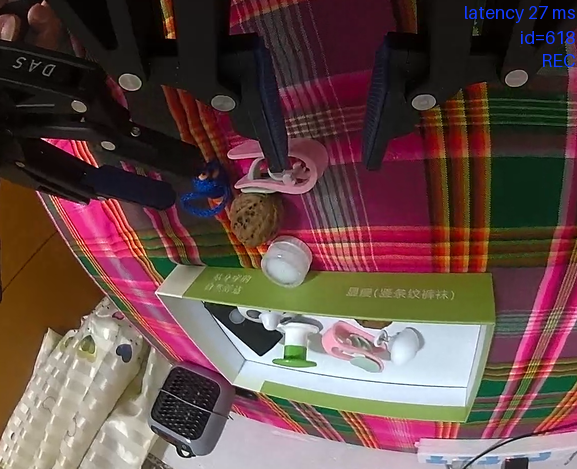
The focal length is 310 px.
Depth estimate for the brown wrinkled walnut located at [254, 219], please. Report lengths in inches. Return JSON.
{"estimate_in": 6.2}
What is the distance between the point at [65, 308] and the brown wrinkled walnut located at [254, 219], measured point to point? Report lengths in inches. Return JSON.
{"estimate_in": 41.8}
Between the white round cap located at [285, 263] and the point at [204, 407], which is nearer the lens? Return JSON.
{"estimate": "white round cap located at [285, 263]"}
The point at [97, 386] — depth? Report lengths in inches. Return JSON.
{"estimate_in": 23.9}
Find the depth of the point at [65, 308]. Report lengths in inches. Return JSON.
{"estimate_in": 33.5}
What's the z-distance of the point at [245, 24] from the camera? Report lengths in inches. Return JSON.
{"estimate_in": 4.5}
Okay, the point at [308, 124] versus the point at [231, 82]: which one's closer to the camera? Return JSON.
{"estimate": "point at [231, 82]"}
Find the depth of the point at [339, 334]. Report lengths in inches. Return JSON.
{"estimate_in": 8.3}
